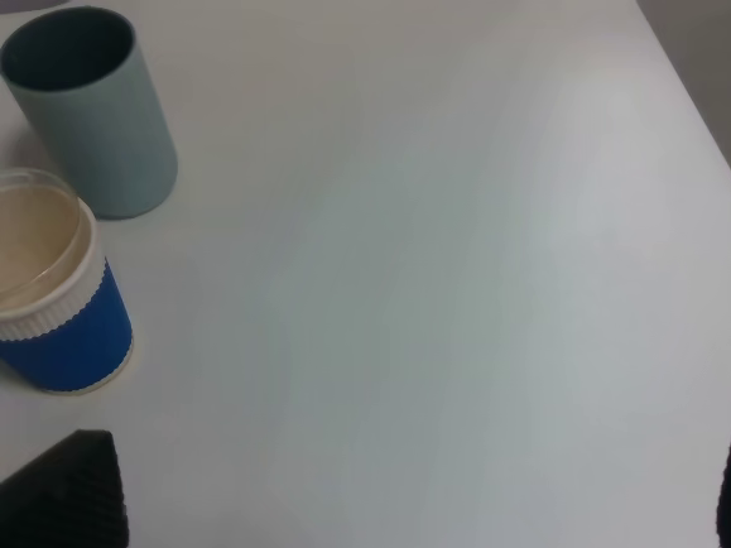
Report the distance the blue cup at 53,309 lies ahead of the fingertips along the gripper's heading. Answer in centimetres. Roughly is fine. About 20 cm along the axis.
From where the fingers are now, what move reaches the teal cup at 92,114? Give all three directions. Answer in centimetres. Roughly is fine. To get to the teal cup at 92,114: 16 cm left, 2 cm up and 30 cm forward.
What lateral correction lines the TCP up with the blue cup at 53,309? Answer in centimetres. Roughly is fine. About 15 cm left.
